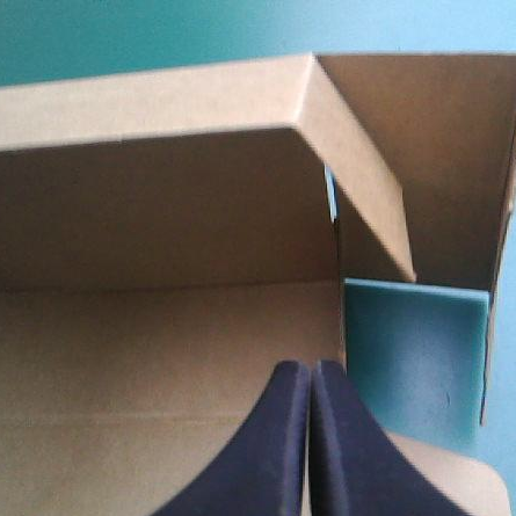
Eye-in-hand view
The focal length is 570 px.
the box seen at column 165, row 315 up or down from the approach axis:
down
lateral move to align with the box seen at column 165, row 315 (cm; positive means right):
-10.0
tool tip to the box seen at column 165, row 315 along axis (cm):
26.5
